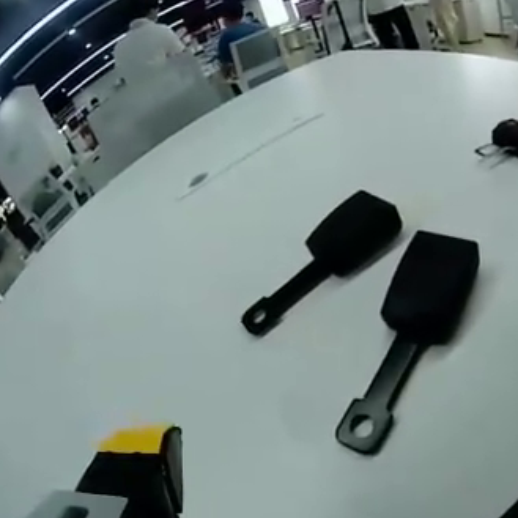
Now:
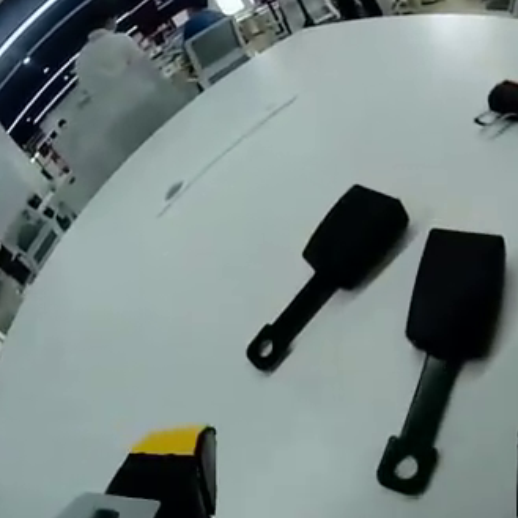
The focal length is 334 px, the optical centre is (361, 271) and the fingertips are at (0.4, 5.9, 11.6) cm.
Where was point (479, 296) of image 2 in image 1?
[449, 290]
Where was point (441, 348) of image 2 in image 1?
[410, 330]
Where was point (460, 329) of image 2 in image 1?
[429, 315]
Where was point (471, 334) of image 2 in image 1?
[438, 320]
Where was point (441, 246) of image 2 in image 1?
[422, 245]
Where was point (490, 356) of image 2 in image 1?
[455, 341]
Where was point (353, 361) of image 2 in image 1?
[333, 334]
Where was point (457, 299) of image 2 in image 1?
[429, 287]
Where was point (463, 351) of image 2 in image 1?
[430, 335]
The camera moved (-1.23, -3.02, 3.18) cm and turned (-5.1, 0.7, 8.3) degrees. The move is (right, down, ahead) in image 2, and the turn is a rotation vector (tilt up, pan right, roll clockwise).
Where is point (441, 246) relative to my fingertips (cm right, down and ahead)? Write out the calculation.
Match in image 1: (422, 245)
Lens distortion: small
Without the rotation = (422, 245) rotated by (5.1, -0.7, -8.3) degrees = (412, 207)
Shift in y = 207 - 246 = -39 px
Pixels from centre = 207 - 271 = -64 px
Depth = (focal length * move down - pixels from centre * move ahead) / shift = (334 * (-3.02) - (-64) * 3.18) / (-39) = (-1008.68 - (-203.52)) / (-39) = -805.16 / (-39) = 20.6 cm
Right of the camera = (x - centre x) * depth / focal length = (441 - 361) * 20.6 / 334 = 4.9 cm
Down from the camera = (y - centre y) * depth / focal length = (246 - 271) * 20.6 / 334 = -1.5 cm
Offset = (right, down, depth) - fingertips = (4.9, -1.5, 20.6) - (0.4, 5.9, 11.6) = (4.5, -7.4, 9.0) cm
If I closed now, would that point be between the fingertips? no
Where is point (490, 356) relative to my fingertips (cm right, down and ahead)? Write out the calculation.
Match in image 1: (455, 341)
Lens distortion: noticeable, but triangulation still works here
Without the rotation = (455, 341) rotated by (5.1, -0.7, -8.3) degrees = (456, 297)
Shift in y = 297 - 356 = -59 px
Pixels from centre = 297 - 271 = 26 px
Depth = (focal length * move down - pixels from centre * move ahead) / shift = (334 * (-3.02) - 26 * 3.18) / (-59) = (-1008.68 - 82.68) / (-59) = -1091.36 / (-59) = 18.5 cm
Right of the camera ≈ 7.7 cm
Down from the camera ≈ 5.1 cm
Offset = (right, down, depth) - fingertips = (7.7, 5.1, 18.5) - (0.4, 5.9, 11.6) = (7.3, -0.8, 6.9) cm
If I closed now, would that point be between the fingertips? no
